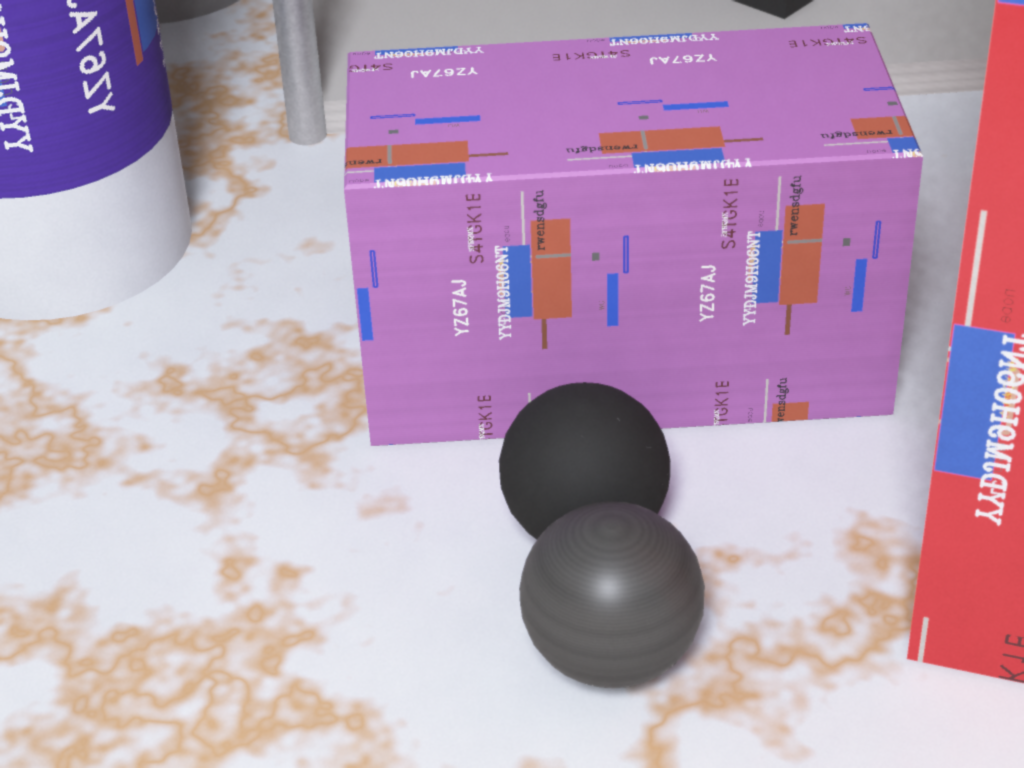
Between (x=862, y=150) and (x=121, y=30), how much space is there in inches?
7.64

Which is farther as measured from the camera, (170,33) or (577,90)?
(170,33)

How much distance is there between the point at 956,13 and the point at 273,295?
249mm

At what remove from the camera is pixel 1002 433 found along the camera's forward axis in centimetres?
37.7

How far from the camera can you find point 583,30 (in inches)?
24.72

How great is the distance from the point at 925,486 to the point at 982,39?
205 millimetres

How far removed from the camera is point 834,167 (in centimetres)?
44.1

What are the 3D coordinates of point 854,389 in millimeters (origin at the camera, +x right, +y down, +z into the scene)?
(86, 1, 482)

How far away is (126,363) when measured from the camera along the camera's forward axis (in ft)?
1.694

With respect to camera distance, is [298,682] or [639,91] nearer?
[298,682]

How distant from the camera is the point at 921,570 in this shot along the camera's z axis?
40.5 centimetres

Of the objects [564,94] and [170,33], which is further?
[170,33]

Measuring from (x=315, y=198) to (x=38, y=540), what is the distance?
157 mm

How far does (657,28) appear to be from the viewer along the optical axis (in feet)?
2.058

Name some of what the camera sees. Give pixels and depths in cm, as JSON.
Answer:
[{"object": "box", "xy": [629, 227], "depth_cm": 44.8}]

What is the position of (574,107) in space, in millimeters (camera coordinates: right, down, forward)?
(15, -66, 461)

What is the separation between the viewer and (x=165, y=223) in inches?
21.29

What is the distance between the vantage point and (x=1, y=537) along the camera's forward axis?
1.523ft
